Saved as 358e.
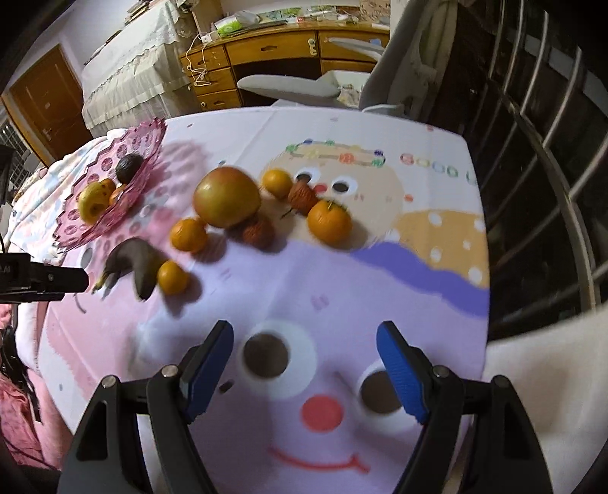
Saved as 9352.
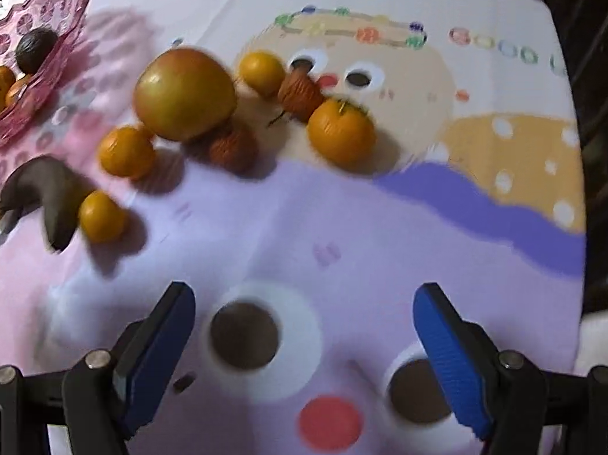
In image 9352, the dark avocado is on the left.
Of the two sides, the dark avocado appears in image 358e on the left.
